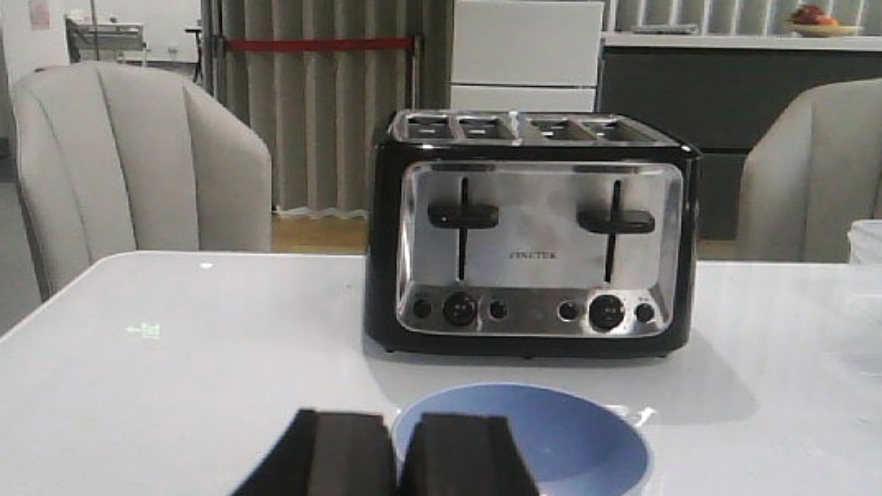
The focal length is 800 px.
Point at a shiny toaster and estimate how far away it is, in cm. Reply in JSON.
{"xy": [533, 233], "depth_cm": 61.8}
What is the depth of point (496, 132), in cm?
72.1
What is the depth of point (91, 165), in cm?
152.3
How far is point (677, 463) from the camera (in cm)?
51.3
